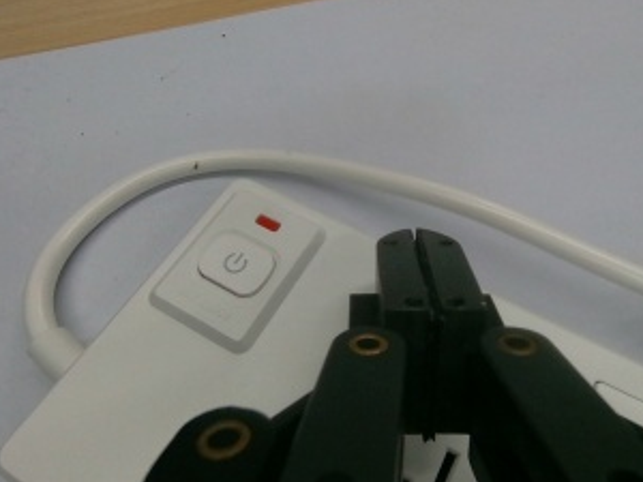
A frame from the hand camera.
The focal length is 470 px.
Question: Camera-to-spot at pixel (571, 236) range? Use a full sentence.
Answer: Relative to the camera, the spot at pixel (571, 236) sits at a depth of 12.1 centimetres.

Question: Depth estimate for the spot at pixel (103, 438), please. Use a full sentence.
Answer: The camera's distance to the spot at pixel (103, 438) comes out to 10.2 centimetres.

Question: What is the true 3D distance from the spot at pixel (571, 236) to the power strip near (157, 382)? Use a full sentence.
Answer: The segment joining the spot at pixel (571, 236) and the power strip near (157, 382) has a length of 11.0 centimetres.

